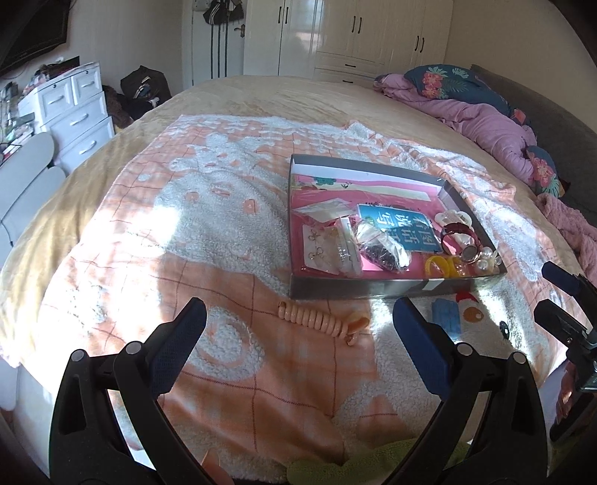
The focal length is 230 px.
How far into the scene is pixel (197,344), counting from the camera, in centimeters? 16.3 centimeters
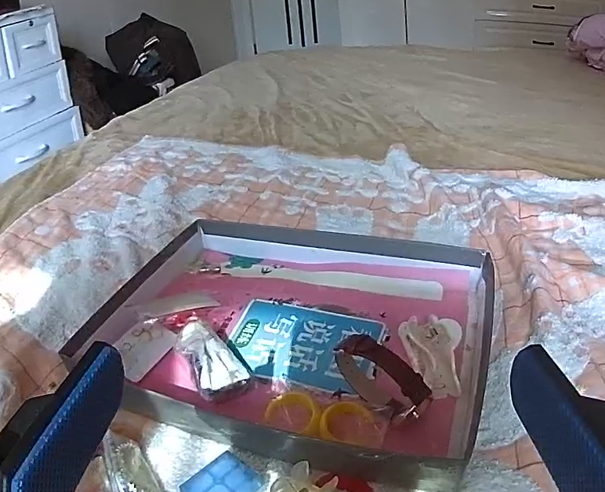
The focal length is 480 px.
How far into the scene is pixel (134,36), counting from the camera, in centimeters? 222.8 centimeters
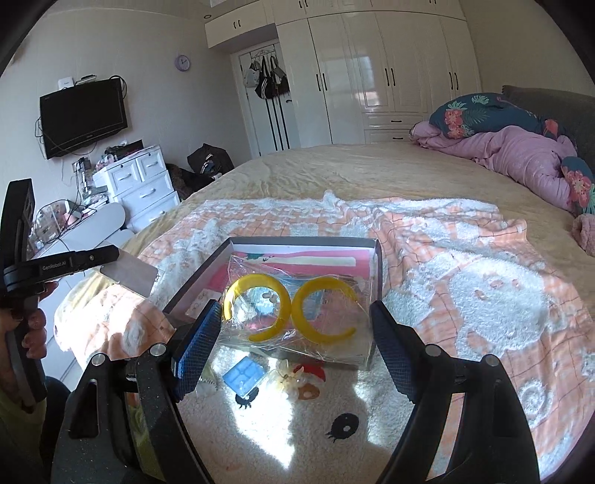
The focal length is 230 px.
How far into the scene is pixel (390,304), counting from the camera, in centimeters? 29.1 centimeters
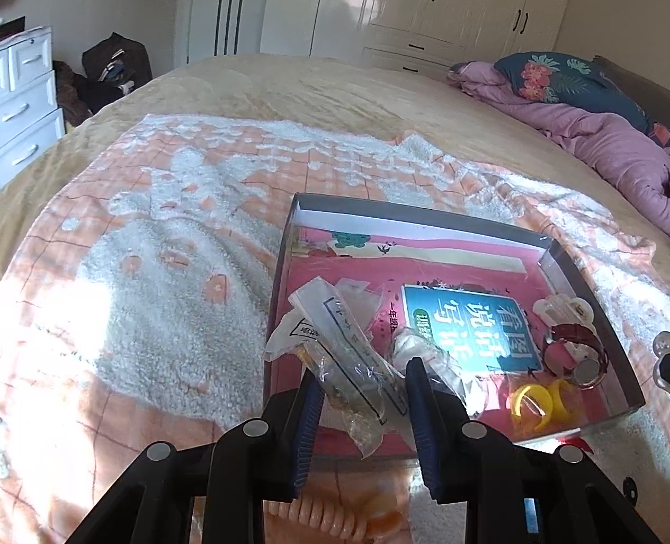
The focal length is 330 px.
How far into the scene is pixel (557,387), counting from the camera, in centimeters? 19.6 centimeters
